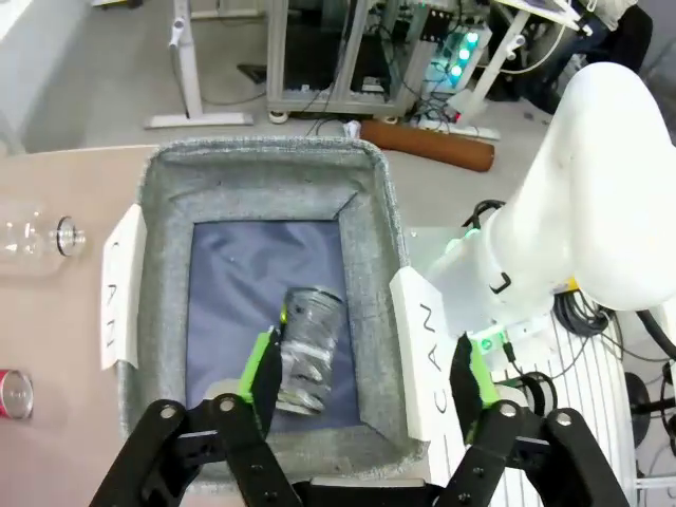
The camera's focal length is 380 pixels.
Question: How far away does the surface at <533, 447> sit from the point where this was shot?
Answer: The surface at <533, 447> sits about 8.8 centimetres away.

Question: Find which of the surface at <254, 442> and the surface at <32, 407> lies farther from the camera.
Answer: The farther one is the surface at <32, 407>.

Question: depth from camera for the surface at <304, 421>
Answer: 33.8 centimetres or so.

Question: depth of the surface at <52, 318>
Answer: About 34.1 centimetres from the camera.

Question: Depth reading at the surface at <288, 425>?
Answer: The camera is 33.4 centimetres from the surface at <288, 425>.

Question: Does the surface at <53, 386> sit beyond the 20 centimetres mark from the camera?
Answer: yep

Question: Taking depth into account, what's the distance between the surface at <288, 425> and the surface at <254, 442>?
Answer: Approximately 26.9 centimetres.

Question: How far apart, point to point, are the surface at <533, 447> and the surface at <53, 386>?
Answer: approx 42.9 centimetres

